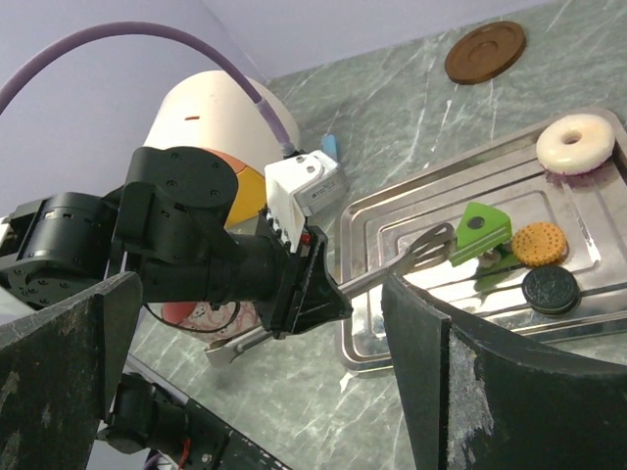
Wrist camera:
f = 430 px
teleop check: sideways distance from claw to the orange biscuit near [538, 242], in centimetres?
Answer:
right by 27.1
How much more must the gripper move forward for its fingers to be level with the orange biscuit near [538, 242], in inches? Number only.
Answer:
7.4
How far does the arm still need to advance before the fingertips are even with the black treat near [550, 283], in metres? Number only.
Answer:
0.141
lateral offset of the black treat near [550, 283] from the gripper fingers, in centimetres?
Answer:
right by 26.6
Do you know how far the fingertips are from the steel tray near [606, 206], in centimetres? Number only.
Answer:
43.0
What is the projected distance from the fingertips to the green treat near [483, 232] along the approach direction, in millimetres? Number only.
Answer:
191
